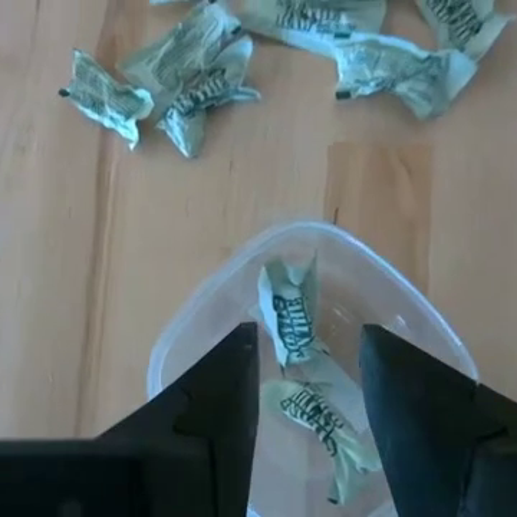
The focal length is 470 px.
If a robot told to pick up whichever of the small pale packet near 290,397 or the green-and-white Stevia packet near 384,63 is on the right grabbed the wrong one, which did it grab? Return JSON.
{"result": "the small pale packet"}
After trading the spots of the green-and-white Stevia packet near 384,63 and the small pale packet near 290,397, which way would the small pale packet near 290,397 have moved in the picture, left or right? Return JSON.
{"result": "right"}
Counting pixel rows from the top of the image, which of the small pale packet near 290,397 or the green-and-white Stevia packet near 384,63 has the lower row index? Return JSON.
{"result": "the green-and-white Stevia packet"}
